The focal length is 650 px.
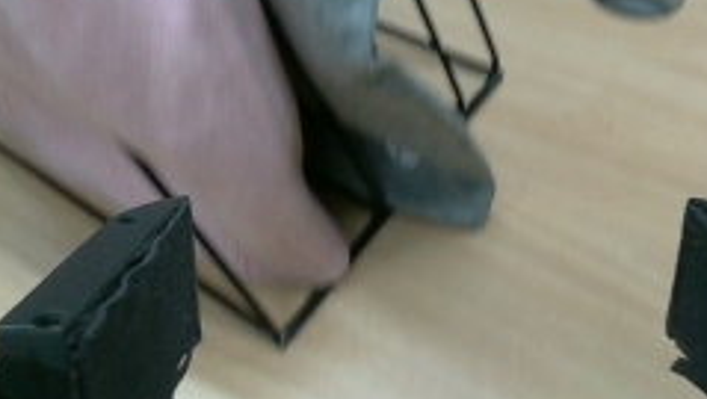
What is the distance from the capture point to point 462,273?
9.27 inches

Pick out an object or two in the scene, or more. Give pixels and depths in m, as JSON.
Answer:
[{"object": "pink cloth", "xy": [93, 28], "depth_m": 0.162}]

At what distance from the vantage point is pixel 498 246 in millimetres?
241

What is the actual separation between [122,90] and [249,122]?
0.03m

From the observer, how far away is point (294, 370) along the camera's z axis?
21.9cm

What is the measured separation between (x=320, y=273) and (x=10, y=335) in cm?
16.8

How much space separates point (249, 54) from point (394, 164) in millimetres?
88

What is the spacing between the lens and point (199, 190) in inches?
7.50

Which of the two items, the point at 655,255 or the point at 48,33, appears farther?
the point at 655,255

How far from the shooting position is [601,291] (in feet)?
0.74

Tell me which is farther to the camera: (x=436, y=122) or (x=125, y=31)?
(x=436, y=122)

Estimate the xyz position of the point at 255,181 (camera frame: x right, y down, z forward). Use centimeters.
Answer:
(-2.9, -0.5, 19.1)

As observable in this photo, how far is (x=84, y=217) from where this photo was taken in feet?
0.87

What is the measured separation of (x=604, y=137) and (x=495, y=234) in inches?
2.77

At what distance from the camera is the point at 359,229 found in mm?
249

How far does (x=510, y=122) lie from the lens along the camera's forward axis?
27.7 centimetres

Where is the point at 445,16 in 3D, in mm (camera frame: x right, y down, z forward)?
(47, -93, 322)

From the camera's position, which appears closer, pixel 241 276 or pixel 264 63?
pixel 264 63
